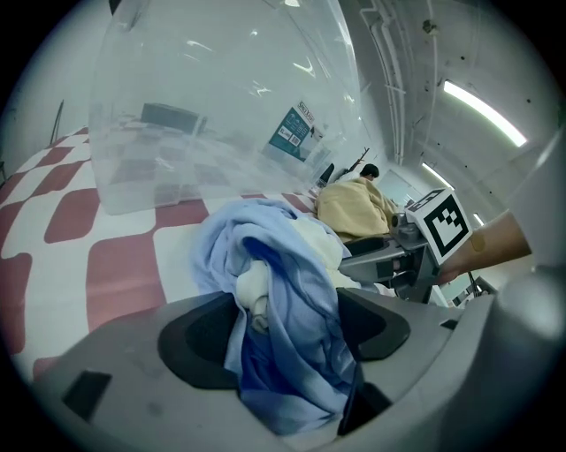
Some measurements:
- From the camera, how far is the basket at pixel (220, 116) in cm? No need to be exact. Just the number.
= 11
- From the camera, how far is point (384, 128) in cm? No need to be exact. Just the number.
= 261
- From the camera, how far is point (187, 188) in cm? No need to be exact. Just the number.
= 14
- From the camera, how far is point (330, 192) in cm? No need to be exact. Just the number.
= 33
